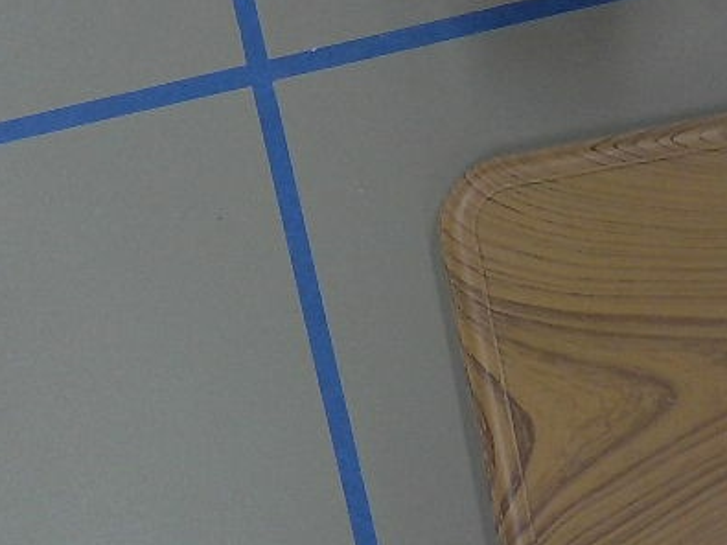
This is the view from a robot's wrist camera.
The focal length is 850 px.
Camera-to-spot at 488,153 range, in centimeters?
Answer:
39.5
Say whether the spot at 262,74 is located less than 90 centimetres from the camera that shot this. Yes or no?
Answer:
Yes
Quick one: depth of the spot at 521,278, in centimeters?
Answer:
38.5
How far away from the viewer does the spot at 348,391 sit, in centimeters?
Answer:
40.2
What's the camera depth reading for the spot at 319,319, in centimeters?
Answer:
39.9
